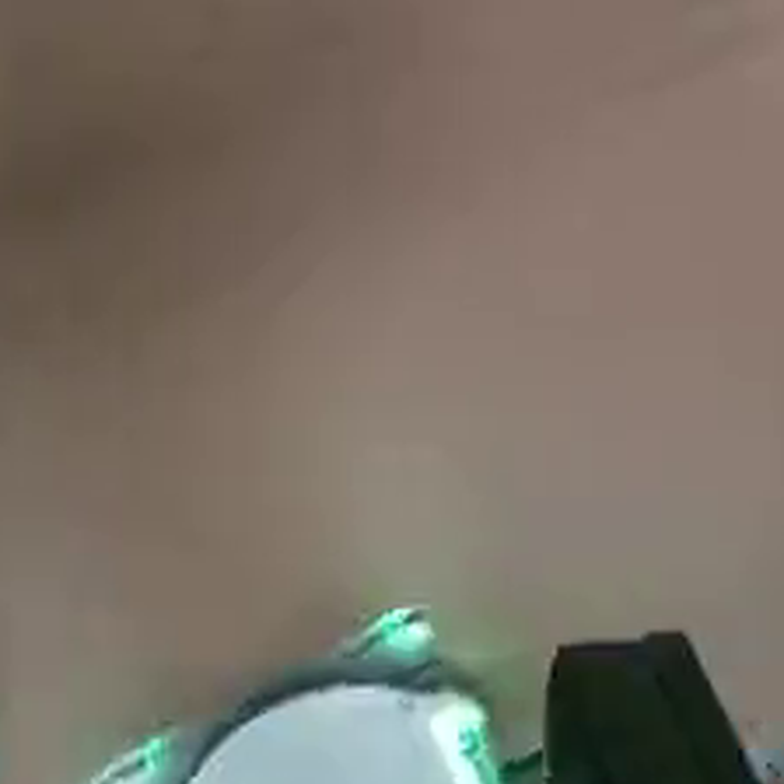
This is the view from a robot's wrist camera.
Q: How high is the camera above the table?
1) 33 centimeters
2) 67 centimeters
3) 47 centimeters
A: 3
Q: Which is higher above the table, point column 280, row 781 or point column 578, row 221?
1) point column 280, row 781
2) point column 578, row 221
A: 1
